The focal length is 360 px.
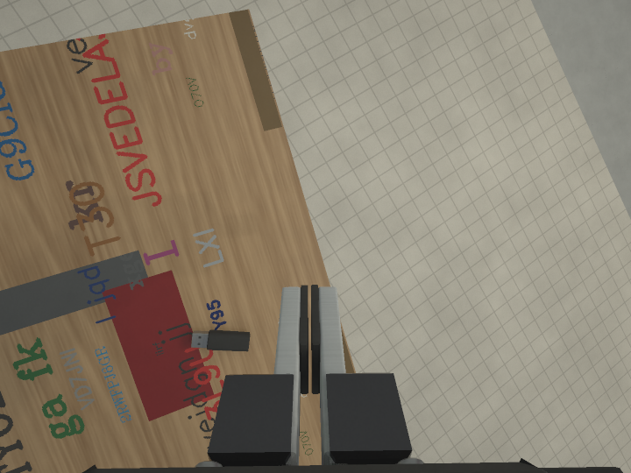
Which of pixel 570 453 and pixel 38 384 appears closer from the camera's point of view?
pixel 38 384

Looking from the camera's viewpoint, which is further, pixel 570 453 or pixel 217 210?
pixel 570 453

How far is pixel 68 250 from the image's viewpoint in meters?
0.24

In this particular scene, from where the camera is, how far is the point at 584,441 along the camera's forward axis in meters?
0.34

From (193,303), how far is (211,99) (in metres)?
0.15

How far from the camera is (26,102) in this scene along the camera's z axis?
23.0 centimetres

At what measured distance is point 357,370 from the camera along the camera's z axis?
289 millimetres

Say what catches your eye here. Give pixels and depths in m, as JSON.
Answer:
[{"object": "plug", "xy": [221, 340], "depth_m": 0.253}]

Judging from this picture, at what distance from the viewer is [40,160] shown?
0.765 feet

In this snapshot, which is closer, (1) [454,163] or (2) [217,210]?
(2) [217,210]

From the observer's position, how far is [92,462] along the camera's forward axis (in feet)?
0.81

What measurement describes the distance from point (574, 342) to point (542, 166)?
0.555ft

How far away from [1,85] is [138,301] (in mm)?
163

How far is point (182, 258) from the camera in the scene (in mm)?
255

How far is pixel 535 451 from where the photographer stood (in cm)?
33.2

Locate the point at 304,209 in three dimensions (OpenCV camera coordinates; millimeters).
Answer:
(-8, -21, 274)

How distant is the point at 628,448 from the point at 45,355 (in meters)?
0.53

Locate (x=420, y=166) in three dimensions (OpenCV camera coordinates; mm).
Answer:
(87, -58, 295)
